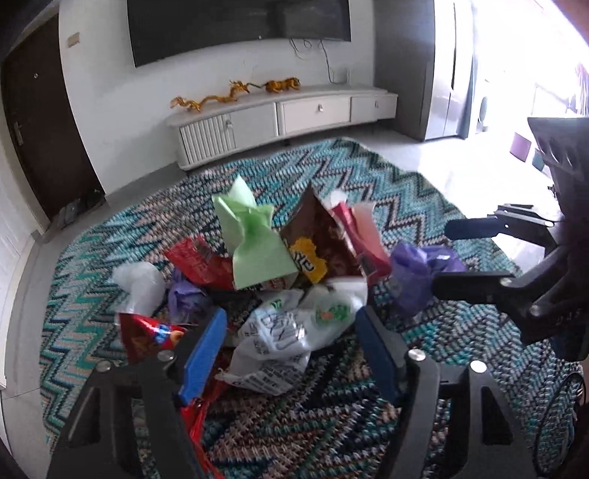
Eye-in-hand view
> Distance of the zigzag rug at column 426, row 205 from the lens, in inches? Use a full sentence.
From the look of it, the zigzag rug at column 426, row 205 is 10.1 in from the camera.
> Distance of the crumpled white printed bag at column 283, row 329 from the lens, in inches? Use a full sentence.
From the look of it, the crumpled white printed bag at column 283, row 329 is 4.5 in from the camera.
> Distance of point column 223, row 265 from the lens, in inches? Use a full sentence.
From the look of it, point column 223, row 265 is 7.0 in from the camera.
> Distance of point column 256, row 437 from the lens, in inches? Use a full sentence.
From the look of it, point column 256, row 437 is 4.2 in from the camera.
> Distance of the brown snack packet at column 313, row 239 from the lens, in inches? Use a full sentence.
From the look of it, the brown snack packet at column 313, row 239 is 5.6 in from the camera.
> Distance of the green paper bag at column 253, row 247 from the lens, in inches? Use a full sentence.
From the look of it, the green paper bag at column 253, row 247 is 6.2 in from the camera.
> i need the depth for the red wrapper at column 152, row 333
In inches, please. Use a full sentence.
The distance between the lens and the red wrapper at column 152, row 333 is 3.6 in.
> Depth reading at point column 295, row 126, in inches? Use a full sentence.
From the look of it, point column 295, row 126 is 54.7 in from the camera.
